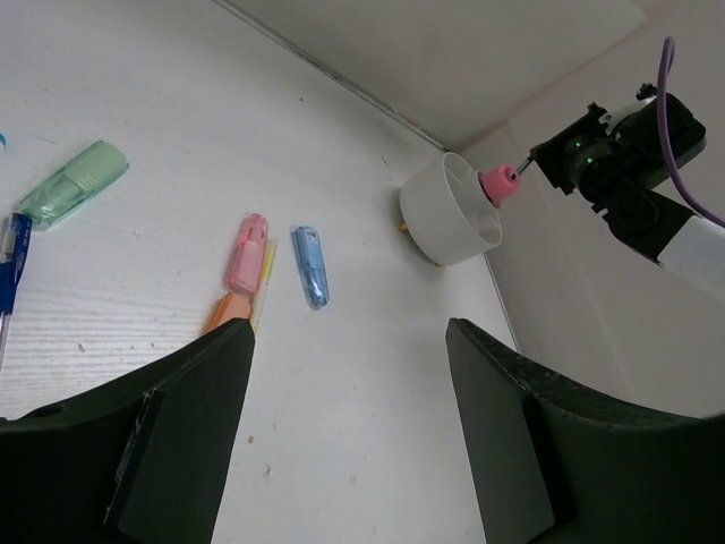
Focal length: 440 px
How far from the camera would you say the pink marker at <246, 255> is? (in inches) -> 14.8 in.
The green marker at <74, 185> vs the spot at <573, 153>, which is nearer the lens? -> The green marker at <74, 185>.
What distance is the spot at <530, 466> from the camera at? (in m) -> 0.074 m.
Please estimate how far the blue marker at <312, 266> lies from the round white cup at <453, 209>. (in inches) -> 8.8 in.
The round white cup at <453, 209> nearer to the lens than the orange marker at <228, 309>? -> Nope.
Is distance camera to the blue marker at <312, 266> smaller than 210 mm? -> Nope.
